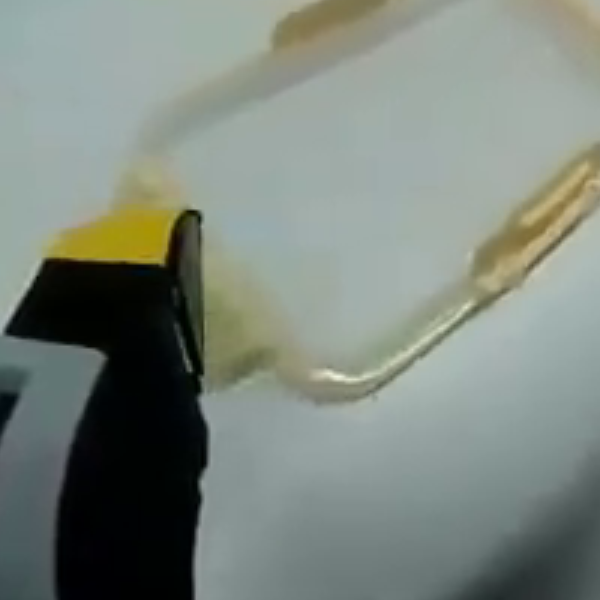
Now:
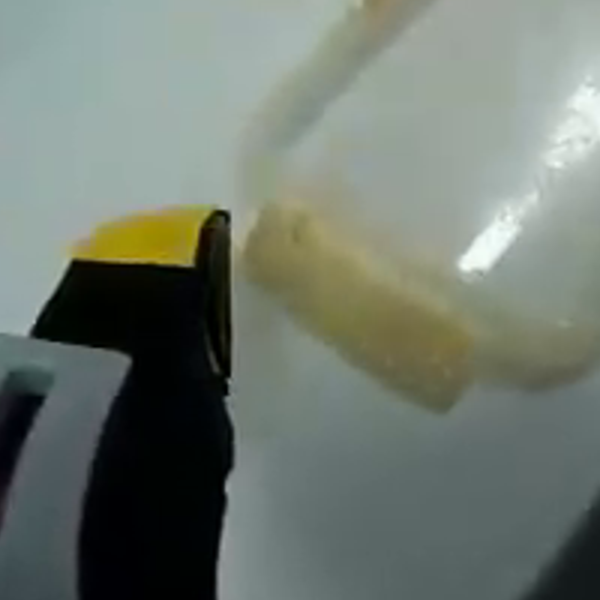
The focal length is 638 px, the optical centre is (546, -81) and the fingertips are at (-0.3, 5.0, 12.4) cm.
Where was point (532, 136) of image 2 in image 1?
[388, 199]
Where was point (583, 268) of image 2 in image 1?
[382, 321]
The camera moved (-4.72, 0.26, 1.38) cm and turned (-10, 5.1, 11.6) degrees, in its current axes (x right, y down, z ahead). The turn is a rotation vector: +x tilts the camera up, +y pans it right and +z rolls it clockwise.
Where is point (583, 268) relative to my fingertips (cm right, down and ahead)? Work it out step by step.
In image 1: (382, 321)
Lens distortion: too large to triangulate
Depth ≈ 14.6 cm
Right of the camera ≈ 1.0 cm
Down from the camera ≈ 9.0 cm
Offset = (right, down, depth) - fingertips = (1.0, 9.0, 14.6) - (-0.3, 5.0, 12.4) = (1.3, 4.0, 2.2) cm
Would the fingertips close on that exact spot? no
